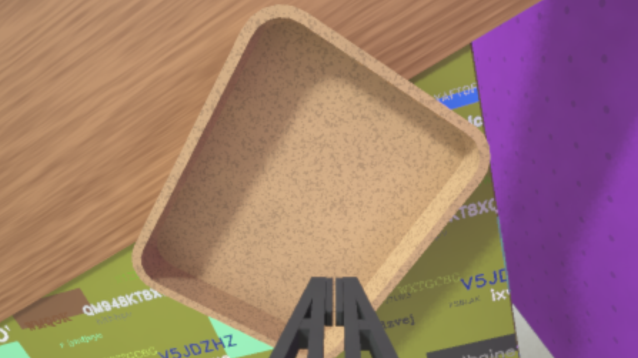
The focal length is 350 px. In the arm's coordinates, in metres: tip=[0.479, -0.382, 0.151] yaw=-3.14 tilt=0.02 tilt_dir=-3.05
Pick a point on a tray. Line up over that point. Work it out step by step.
Tray: at (304, 180)
Spot straight below the gripper: (330, 178)
Gap right in the picture ~ -0.015 m
Gap up in the picture ~ -0.001 m
Picture right, in the arm's axes = (cos(yaw), sin(yaw)) = (cos(-3.14), sin(-3.14)) = (-1.000, -0.002)
Picture up, in the arm's axes = (-sin(yaw), cos(yaw)) = (0.002, -1.000)
Move = gap right * picture right + gap up * picture up = -0.015 * (-1.000, -0.002) + (-0.001) * (0.002, -1.000) = (0.015, 0.001) m
New position = tip + move = (0.479, -0.382) + (0.015, 0.001) = (0.494, -0.381) m
Length of the move = sqrt(0.015**2 + 0.001**2) = 0.015 m
Lined up before moving (within 0.02 m)? 0.015 < 0.02, so yes
